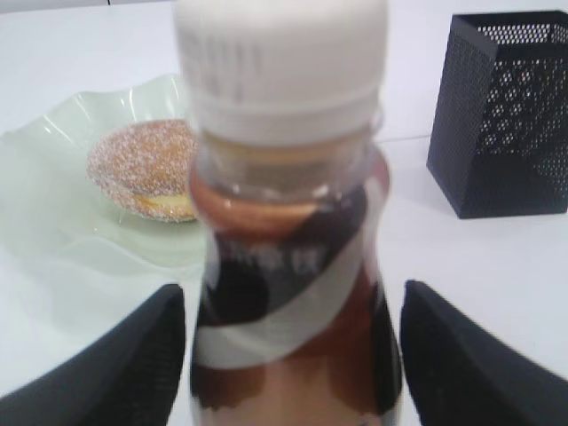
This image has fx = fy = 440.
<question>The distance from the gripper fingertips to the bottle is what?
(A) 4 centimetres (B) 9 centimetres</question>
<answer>(A) 4 centimetres</answer>
